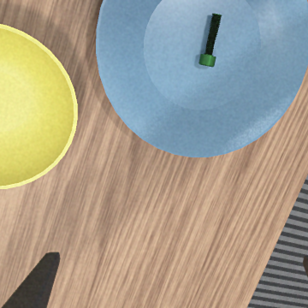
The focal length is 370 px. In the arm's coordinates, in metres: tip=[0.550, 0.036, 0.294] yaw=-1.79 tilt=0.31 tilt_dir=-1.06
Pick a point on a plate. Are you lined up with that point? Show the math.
Plate: pixel (194, 93)
Going straight down, the gripper lands at: (112, 123)
Error right in the picture ≈ 0.082 m
Error up in the picture ≈ 0.028 m
Picture right, in the arm's axes = (cos(yaw), sin(yaw)) = (cos(-1.79), sin(-1.79)) = (-0.217, -0.976)
Picture up, in the arm's axes = (-sin(yaw), cos(yaw)) = (0.976, -0.217)
Move = error right × picture right + error up × picture up = 0.082 × (-0.217, -0.976) + 0.028 × (0.976, -0.217) = (0.010, -0.086) m
Target = tip + move = (0.550, 0.036) + (0.010, -0.086) = (0.560, -0.050) m
Length of the move = √(0.010² + (-0.086)²) = 0.087 m
Lined up (within 0.02 m)? 0.087 ≥ 0.02, so no
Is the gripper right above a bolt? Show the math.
Bolt: pixel (211, 42)
Going straight down, the gripper lands at: (112, 123)
Error right in the picture ≈ 0.092 m
Error up in the picture ≈ 0.078 m
Picture right, in the arm's axes = (cos(yaw), sin(yaw)) = (cos(-1.79), sin(-1.79)) = (-0.217, -0.976)
Picture up, in the arm's axes = (-sin(yaw), cos(yaw)) = (0.976, -0.217)
Move = error right × picture right + error up × picture up = 0.092 × (-0.217, -0.976) + 0.078 × (0.976, -0.217) = (0.056, -0.107) m
Target = tip + move = (0.550, 0.036) + (0.056, -0.107) = (0.606, -0.071) m
Length of the move = √(0.056² + (-0.107)²) = 0.121 m
Lined up (within 0.02 m)? 0.121 ≥ 0.02, so no
